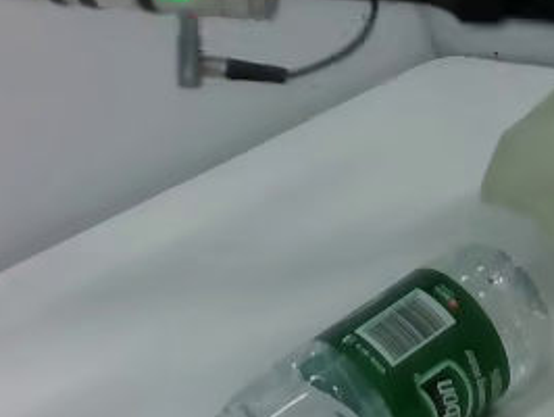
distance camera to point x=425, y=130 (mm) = 831
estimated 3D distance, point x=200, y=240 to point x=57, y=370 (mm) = 143
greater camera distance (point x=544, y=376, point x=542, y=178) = point x=542, y=178
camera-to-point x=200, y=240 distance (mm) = 792
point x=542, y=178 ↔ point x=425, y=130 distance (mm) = 261
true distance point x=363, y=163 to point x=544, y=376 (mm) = 341
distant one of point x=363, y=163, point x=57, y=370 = point x=363, y=163
